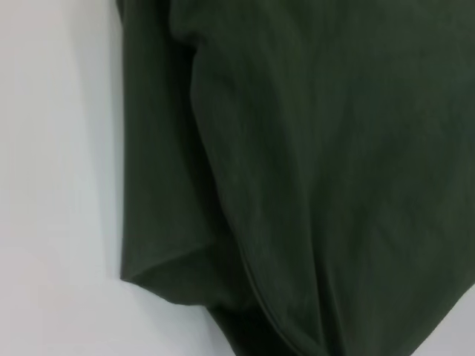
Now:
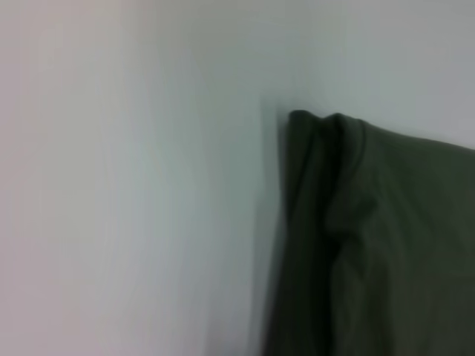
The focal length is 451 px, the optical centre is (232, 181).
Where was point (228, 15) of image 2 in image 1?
out of view
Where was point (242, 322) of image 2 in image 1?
[88, 174]
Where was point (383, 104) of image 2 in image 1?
out of view
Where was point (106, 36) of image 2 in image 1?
out of view
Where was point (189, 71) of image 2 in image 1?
out of view
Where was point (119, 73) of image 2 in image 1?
out of view
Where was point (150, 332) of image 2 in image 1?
out of view
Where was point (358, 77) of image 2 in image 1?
out of view
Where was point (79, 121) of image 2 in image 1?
out of view
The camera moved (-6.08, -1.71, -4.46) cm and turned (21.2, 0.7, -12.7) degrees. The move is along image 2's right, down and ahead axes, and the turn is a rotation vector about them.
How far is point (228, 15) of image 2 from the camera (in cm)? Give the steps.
In image 1: out of view, so can't triangulate
Estimated depth ≈ 22.6 cm
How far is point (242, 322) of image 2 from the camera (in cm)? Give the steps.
In image 1: (88, 174)
Lens distortion: small
With the camera's turn undone = (88, 174) rotated by (-21.2, -0.7, 12.7) degrees = (60, 311)
Disparity in x = 60 − 242 = -182 px
Pixels from centre = 60 − 232 = -172 px
Depth = (focal length × move right − pixels from centre × move ahead) / disparity = (451 × (-6.08) − (-172) × (-4.46)) / (-182) = (-2742.08 − 767.12) / (-182) = -3509.2 / (-182) = 19.3 cm
